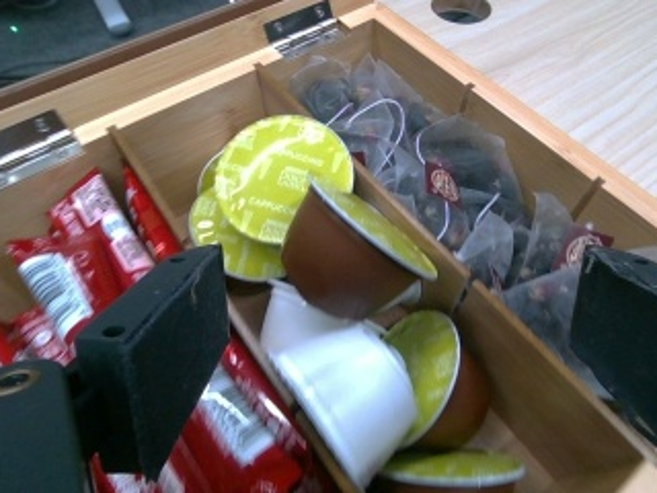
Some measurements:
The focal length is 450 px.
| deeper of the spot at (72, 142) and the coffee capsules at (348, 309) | spot at (72, 142) |
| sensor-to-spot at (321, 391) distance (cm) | 12.4 |
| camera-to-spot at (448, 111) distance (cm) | 21.3 |
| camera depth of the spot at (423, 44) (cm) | 21.4 |
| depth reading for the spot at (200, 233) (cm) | 19.0 |
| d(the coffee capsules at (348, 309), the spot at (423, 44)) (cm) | 14.6 |
